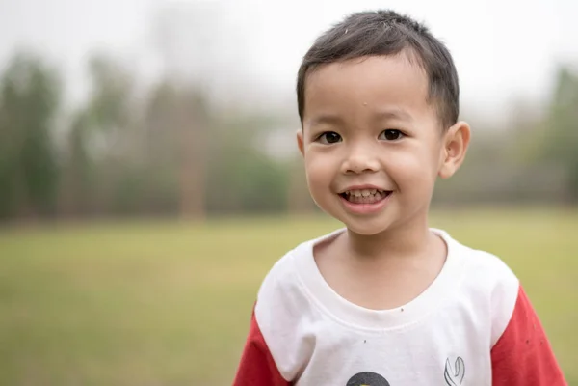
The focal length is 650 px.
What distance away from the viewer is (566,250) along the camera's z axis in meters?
5.84

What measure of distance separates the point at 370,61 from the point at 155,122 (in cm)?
737

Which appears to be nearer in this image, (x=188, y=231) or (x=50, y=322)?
(x=50, y=322)

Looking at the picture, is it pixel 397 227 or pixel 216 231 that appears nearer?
pixel 397 227

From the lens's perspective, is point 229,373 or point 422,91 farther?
point 229,373

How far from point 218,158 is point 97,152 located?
2.11m

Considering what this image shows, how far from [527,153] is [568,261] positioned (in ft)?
12.7

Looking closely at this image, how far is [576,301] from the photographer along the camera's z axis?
3797 mm

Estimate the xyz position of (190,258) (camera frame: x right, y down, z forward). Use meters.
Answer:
(-0.90, 0.60, 5.97)

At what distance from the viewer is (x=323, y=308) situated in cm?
110

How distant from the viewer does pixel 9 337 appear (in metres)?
3.19

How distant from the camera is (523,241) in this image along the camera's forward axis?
21.4 ft

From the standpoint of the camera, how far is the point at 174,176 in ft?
26.8

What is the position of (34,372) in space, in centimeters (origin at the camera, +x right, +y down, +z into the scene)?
(-106, 75, 271)

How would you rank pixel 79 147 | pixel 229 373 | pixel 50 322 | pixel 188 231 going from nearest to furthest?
pixel 229 373
pixel 50 322
pixel 79 147
pixel 188 231

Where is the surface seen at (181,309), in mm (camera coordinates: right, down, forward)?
(-644, 696, 3908)

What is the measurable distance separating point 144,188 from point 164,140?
925 mm

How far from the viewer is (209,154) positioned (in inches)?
344

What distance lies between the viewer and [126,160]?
24.1 feet

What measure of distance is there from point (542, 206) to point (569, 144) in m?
0.89

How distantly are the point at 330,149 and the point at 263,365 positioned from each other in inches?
16.0

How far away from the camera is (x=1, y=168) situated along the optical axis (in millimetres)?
5754

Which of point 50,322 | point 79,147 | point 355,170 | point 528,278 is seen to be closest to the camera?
point 355,170
